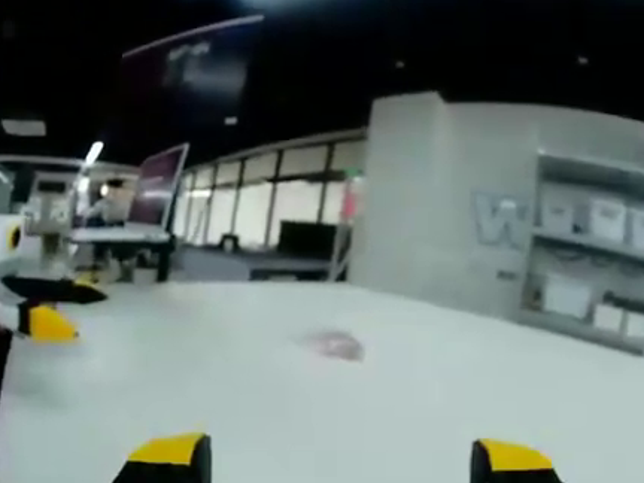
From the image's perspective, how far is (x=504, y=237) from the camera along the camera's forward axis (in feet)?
7.97

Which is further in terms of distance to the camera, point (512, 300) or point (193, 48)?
point (512, 300)

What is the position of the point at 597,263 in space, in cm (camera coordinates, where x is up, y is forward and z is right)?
(-5.5, 186.3, 223.2)

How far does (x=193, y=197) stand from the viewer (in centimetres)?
585.4

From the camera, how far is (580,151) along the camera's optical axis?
203.8 centimetres

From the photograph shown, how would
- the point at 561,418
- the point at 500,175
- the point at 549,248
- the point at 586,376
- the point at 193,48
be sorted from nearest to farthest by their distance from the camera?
the point at 561,418 → the point at 586,376 → the point at 193,48 → the point at 549,248 → the point at 500,175

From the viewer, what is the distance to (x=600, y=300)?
1.80 m

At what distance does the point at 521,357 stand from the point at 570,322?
5.412 feet

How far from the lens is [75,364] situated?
24.9cm

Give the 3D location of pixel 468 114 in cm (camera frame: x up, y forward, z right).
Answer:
(130.9, 270.0, 139.8)

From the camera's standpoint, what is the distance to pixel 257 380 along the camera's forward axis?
0.31 metres

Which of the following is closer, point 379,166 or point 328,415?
point 328,415

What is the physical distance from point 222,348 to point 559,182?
107.78 inches

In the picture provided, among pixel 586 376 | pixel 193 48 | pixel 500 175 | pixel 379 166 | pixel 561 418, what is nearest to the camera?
pixel 561 418

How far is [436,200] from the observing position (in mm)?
2816

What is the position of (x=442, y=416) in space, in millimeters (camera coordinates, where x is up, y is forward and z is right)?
(-175, 270, 124)

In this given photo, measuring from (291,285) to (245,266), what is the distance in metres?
1.32

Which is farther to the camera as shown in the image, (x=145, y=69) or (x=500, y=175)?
(x=500, y=175)

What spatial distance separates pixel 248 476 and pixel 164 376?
0.17 metres

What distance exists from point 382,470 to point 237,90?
2.677 ft

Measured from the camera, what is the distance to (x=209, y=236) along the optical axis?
559.6 cm

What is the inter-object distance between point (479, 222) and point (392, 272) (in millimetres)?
946

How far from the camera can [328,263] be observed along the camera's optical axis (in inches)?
127.38
